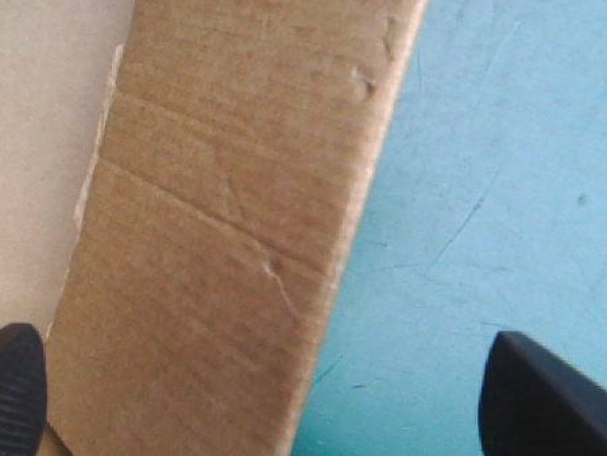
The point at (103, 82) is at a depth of 23.0 centimeters.
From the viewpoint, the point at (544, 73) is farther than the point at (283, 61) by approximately 9.0 centimeters.
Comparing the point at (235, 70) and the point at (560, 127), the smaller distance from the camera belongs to the point at (235, 70).
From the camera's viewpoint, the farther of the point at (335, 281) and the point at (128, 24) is the point at (128, 24).
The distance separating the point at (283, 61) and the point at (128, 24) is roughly 10.0 centimeters.
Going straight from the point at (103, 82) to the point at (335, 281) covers 13.6 centimeters.
